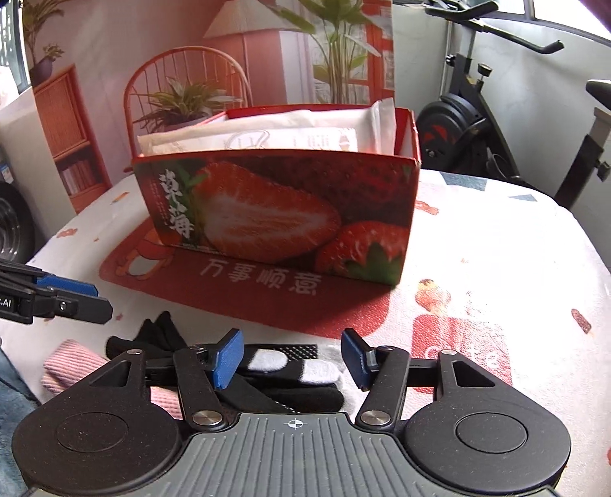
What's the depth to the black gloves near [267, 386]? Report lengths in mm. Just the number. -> 186
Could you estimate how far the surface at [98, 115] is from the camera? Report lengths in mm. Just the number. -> 671
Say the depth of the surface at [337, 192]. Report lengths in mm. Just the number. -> 223
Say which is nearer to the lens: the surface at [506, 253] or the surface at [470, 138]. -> surface at [506, 253]
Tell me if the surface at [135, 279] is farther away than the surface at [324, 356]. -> Yep
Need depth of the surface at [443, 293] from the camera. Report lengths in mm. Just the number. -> 252
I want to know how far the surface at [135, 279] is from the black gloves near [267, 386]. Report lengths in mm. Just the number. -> 233
